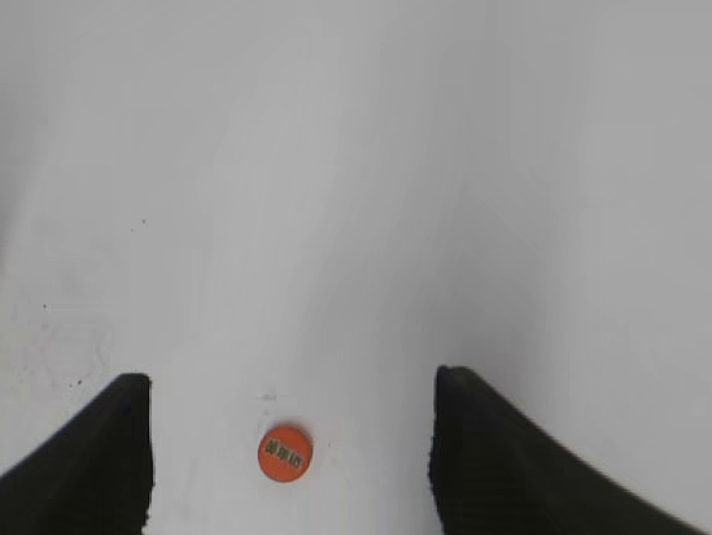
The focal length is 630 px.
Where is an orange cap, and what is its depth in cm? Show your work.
Location: (284, 453)
Endpoints: (285, 425), (285, 482)
Span in the image = 482 − 425 = 57 px
Real span ≈ 3.0 cm
Distance = focal length × real span ÷ span in the image = 630 × 3.0 ÷ 57 = 33.2 cm
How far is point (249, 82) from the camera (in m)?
0.396
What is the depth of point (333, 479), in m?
0.346
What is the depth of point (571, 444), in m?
0.343
